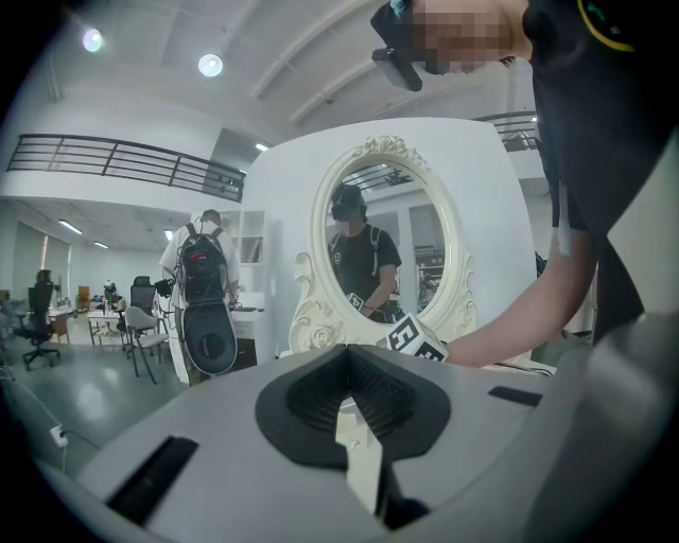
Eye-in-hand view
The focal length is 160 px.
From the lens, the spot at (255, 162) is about 3.03 meters away.
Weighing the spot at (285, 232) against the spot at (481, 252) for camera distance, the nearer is the spot at (481, 252).
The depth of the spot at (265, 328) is 1.49 meters.
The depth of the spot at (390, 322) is 0.49 meters.
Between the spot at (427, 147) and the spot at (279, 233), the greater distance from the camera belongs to the spot at (279, 233).
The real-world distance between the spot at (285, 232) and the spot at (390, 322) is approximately 1.64 meters.
